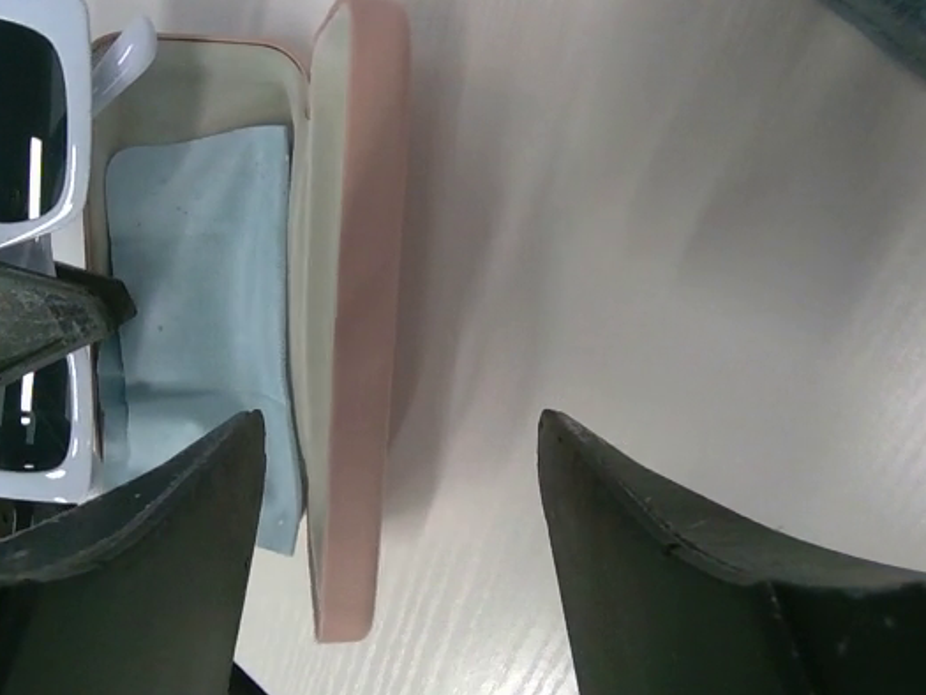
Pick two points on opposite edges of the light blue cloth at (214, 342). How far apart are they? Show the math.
Actual span ~ 5.6 cm
Endpoints: (105, 347), (287, 339)
Span in pixels = sqrt((287 - 105)**2 + (347 - 339)**2) = 182 px
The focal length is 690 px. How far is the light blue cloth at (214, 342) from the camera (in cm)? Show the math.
Distance = focal length * actual span / span in pixels = 690 * 5.6 / 182 = 21.2 cm
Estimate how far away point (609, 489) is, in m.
0.098
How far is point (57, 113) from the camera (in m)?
0.177
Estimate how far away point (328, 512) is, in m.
0.170
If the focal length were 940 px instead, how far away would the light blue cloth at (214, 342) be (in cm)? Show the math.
Distance = focal length * actual span / span in pixels = 940 * 5.6 / 182 = 28.9 cm
